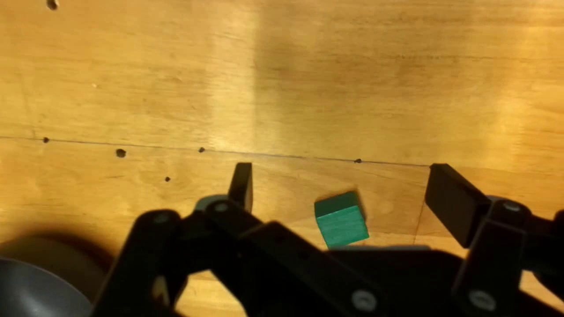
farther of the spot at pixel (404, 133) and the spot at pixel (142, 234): the spot at pixel (404, 133)
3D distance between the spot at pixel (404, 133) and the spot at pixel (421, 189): 0.06 metres
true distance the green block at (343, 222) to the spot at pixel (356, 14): 0.19 metres
